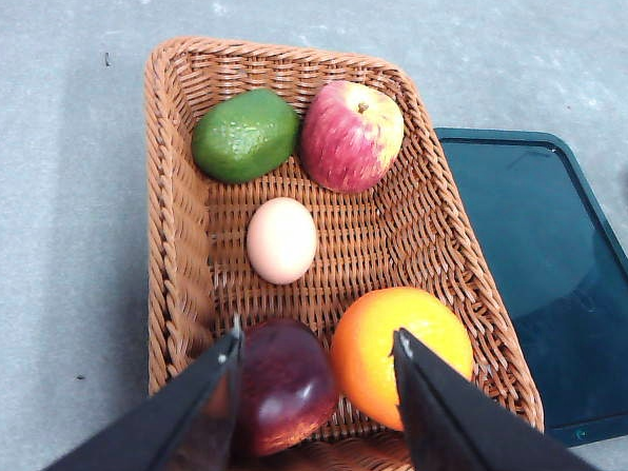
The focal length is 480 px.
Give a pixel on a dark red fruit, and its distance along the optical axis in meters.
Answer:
(283, 381), 0.222 meters

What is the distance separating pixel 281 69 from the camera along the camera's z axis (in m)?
0.354

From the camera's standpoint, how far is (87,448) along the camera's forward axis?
0.076 meters

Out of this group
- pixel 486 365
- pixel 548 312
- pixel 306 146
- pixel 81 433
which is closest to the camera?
pixel 81 433

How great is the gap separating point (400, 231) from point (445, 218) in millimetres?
37

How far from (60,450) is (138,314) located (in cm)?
7.9

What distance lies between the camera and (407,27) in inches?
20.48

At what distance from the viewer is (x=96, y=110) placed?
1.181ft

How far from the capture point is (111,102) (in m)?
0.367

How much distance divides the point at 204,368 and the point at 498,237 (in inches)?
13.39

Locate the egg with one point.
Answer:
(280, 241)

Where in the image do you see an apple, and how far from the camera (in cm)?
(351, 135), 30.8 cm

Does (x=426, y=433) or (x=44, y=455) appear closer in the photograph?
(x=426, y=433)

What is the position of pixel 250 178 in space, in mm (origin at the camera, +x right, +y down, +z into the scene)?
(-43, -39, 325)

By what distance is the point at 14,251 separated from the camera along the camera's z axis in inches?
11.53

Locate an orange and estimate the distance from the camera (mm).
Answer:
(369, 345), 248 mm

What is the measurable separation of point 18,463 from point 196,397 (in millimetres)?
210

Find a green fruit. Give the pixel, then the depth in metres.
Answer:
(244, 135), 0.302 metres

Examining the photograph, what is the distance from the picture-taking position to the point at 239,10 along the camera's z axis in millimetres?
462

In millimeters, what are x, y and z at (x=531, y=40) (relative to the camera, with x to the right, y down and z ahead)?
(263, -236, 574)

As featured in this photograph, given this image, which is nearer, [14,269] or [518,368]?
[518,368]

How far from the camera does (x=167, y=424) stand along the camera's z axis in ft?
0.273
